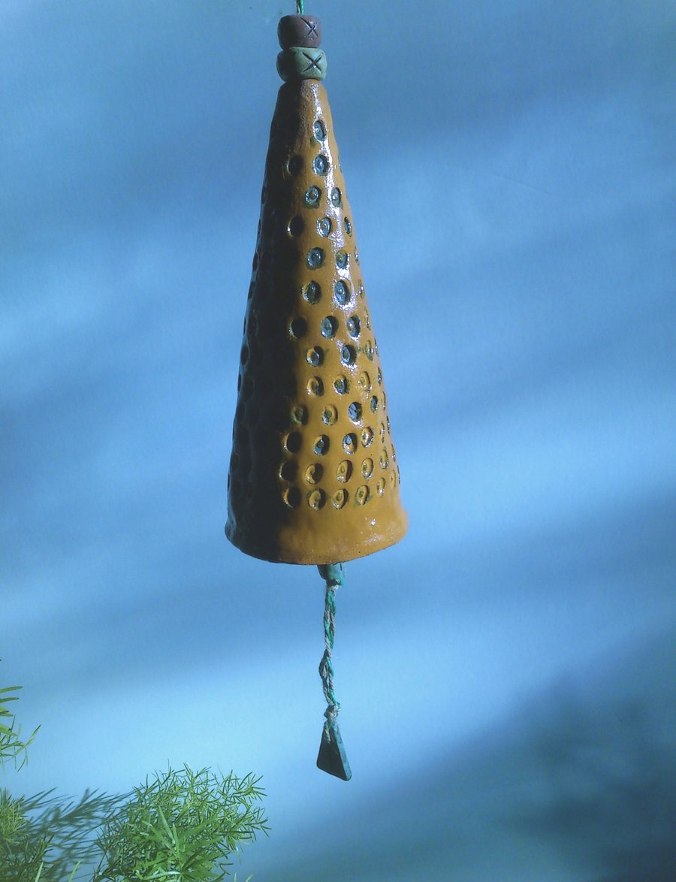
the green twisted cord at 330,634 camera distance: 0.54 meters
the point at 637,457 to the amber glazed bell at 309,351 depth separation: 0.22 meters
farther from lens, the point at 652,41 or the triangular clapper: The point at 652,41
